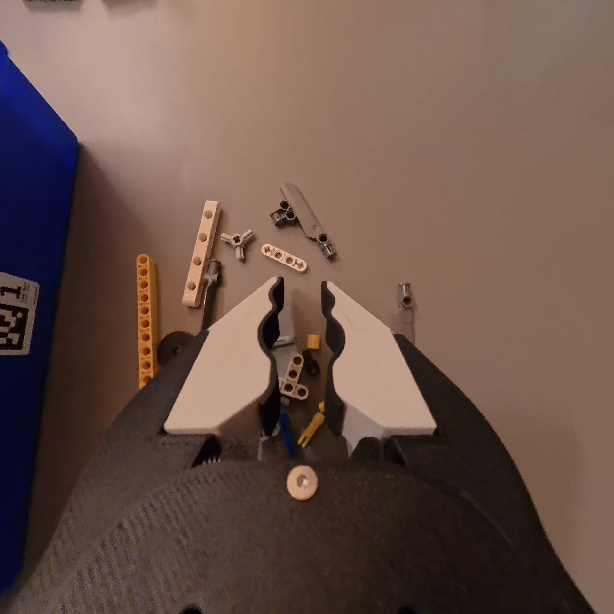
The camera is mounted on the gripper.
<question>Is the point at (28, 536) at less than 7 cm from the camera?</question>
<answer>No.</answer>
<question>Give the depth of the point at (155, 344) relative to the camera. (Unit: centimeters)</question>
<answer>15.3 cm.</answer>
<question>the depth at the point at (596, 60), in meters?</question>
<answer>0.205 m.</answer>
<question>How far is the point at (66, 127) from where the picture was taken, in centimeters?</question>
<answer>17.1 cm.</answer>
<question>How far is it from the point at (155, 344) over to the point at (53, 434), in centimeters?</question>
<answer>7.4 cm.</answer>
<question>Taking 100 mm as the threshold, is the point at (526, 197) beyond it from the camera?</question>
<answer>Yes.</answer>
